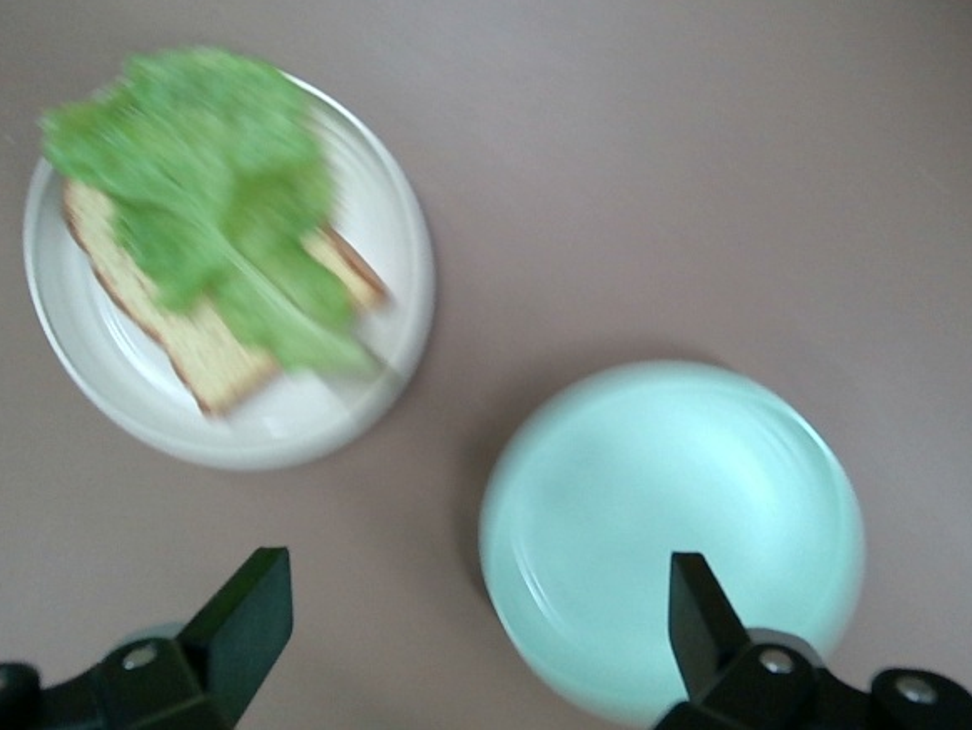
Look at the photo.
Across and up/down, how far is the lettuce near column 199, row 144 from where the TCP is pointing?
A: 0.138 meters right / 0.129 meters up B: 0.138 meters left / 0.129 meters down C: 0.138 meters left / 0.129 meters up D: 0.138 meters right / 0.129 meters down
C
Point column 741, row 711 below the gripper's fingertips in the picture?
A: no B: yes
B
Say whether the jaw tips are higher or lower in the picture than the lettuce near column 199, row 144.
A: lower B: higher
A
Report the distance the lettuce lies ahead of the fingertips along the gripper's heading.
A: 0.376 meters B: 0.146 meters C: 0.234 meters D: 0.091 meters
B
